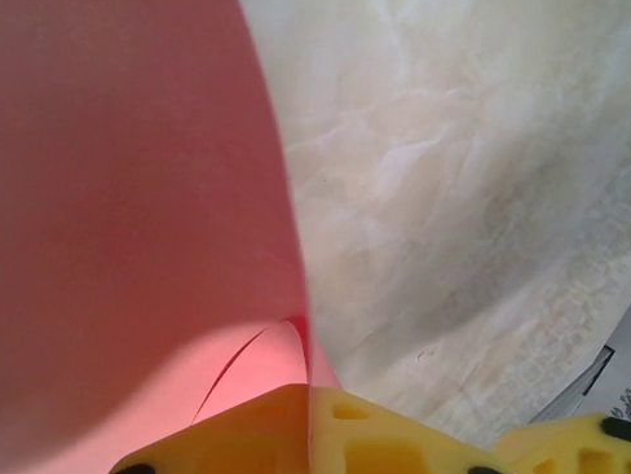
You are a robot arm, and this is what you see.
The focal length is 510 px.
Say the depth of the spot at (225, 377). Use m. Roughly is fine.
0.12 m

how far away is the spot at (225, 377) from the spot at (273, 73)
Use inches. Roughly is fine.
3 in

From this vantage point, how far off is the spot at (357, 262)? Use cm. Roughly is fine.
13 cm

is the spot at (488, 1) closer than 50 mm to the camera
no

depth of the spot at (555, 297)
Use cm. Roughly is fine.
30 cm

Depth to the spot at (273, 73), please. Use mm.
85 mm

